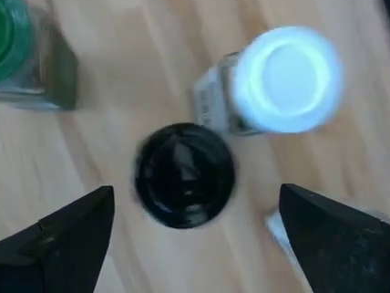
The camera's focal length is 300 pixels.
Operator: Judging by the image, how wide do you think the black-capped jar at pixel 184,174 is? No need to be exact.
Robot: About 42 millimetres
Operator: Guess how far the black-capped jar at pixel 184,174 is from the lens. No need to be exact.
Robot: About 122 millimetres
